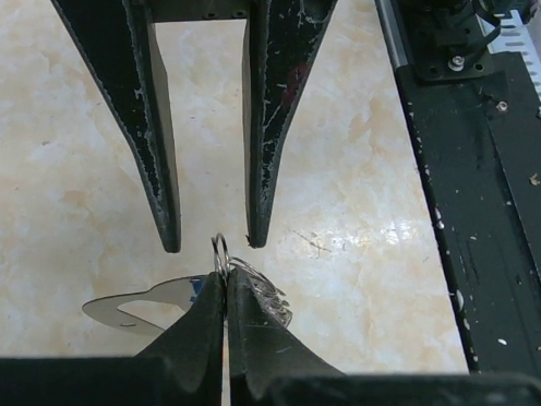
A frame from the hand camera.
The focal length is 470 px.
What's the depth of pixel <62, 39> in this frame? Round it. Estimated at 42 cm.
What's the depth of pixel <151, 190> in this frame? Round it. Estimated at 13 cm.
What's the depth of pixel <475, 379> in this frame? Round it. Estimated at 3 cm.
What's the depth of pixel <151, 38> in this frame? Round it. Estimated at 11 cm.
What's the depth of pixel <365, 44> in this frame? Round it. Estimated at 44 cm.
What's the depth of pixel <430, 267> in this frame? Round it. Estimated at 36 cm.
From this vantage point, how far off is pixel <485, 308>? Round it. I'd say 35 cm.
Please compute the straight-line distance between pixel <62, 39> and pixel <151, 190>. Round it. Roughly 36 cm.
